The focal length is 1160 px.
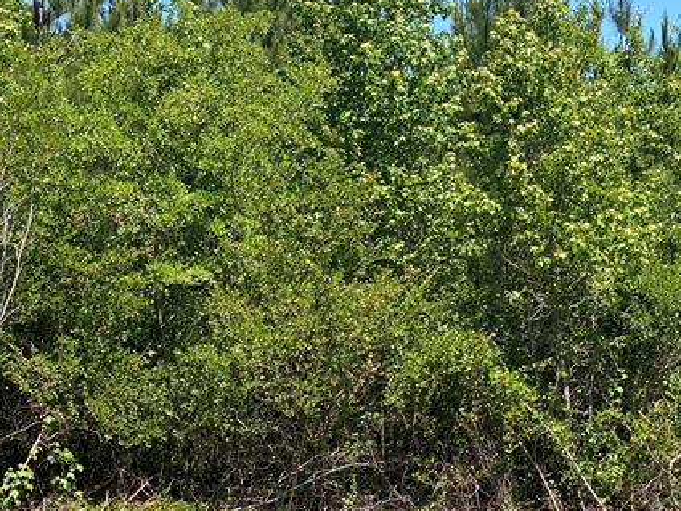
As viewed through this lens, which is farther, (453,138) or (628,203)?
(453,138)

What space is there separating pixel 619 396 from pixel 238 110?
562 cm

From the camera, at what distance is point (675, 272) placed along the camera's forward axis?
12.2 m

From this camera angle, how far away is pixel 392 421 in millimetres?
12915

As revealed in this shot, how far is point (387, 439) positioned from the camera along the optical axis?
42.9 feet

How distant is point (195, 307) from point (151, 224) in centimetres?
106

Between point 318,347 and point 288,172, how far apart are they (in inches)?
118

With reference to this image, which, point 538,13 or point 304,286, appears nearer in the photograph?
point 304,286

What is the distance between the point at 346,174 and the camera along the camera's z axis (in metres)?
14.5

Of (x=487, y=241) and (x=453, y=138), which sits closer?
(x=487, y=241)

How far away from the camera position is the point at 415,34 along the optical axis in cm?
1681

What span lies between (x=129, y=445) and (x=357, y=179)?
4.52 meters

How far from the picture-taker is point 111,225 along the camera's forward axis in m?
13.1

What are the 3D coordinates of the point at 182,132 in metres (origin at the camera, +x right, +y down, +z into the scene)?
(-1.83, -1.44, 14.01)

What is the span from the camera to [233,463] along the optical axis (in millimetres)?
13213

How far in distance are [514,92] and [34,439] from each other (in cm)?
675

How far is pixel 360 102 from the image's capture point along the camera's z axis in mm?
16669

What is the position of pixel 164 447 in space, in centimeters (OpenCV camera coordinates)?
(-196, 217, 1336)

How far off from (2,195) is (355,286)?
3.60 metres

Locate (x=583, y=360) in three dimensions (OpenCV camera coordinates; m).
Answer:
(2.73, 1.18, 12.77)

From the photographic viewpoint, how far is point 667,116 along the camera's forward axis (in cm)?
1737
